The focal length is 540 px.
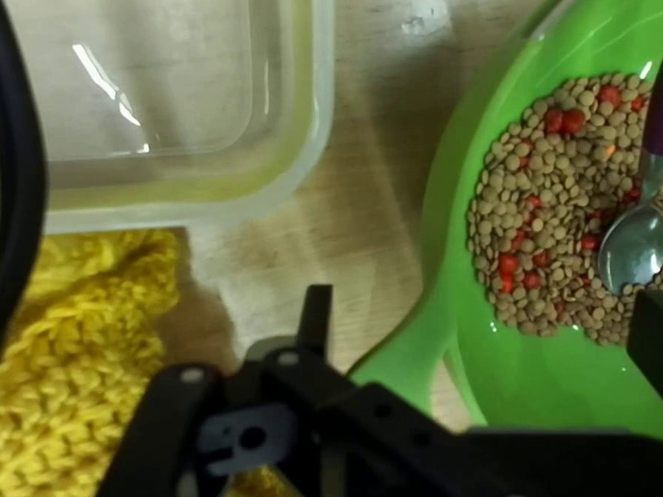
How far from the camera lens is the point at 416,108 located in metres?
0.210

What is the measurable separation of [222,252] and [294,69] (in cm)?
7.4

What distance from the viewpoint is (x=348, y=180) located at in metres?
0.214

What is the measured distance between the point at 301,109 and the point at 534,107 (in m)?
0.087

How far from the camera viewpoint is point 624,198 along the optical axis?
0.207 m

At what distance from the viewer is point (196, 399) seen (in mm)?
102

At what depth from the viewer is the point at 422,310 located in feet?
0.425

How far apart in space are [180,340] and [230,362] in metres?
0.022

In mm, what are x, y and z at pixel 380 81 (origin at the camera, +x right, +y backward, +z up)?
(19, -206, 64)

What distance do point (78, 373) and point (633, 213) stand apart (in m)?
0.196

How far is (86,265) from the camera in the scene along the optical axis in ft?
0.526

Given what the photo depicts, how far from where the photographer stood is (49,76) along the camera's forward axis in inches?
7.67

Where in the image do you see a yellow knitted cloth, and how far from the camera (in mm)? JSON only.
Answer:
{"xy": [66, 355], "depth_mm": 160}

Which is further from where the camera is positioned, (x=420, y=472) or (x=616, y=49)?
(x=616, y=49)

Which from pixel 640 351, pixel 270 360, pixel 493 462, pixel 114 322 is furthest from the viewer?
pixel 114 322

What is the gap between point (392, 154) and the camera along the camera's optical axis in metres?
0.213

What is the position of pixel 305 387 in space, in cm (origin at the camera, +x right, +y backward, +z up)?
(-0.5, -10.6, -2.7)

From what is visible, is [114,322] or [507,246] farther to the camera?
[507,246]
